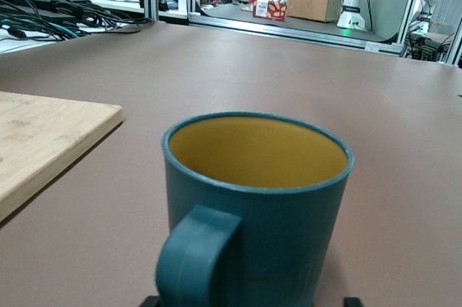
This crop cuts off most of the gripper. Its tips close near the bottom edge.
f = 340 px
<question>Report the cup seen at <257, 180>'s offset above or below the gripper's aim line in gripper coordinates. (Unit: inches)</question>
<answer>up by 2.3 in</answer>
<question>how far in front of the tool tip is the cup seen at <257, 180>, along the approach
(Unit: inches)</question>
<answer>1.1 in</answer>
